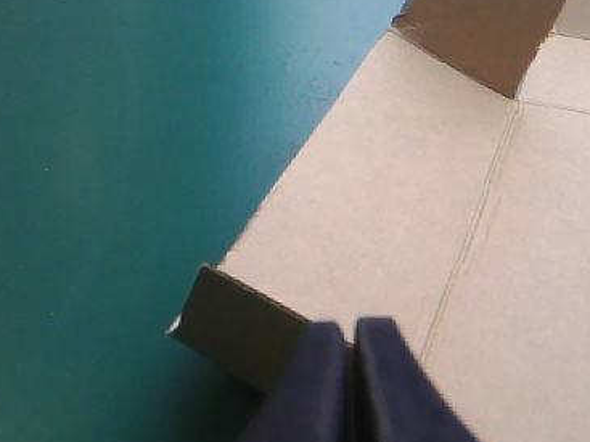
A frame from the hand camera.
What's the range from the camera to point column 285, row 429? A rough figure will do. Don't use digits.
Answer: eighty-seven millimetres
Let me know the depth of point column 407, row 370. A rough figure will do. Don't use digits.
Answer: one hundred one millimetres
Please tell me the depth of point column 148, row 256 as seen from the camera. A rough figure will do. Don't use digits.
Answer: four hundred nine millimetres
